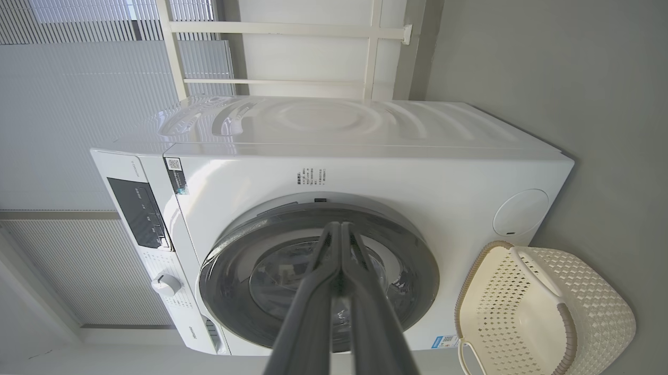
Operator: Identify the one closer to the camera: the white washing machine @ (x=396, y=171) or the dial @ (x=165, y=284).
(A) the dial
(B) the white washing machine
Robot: B
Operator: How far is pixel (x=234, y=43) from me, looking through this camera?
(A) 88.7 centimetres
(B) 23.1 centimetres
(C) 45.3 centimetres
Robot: A
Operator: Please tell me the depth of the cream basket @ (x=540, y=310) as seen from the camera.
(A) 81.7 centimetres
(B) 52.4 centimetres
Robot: B
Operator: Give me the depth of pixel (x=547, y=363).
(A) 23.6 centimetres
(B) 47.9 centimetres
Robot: B
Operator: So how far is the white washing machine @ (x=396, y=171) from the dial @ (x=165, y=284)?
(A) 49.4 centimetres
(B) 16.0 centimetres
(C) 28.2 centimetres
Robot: A
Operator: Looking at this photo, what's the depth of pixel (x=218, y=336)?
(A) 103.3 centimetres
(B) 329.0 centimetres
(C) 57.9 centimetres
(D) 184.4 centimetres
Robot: C
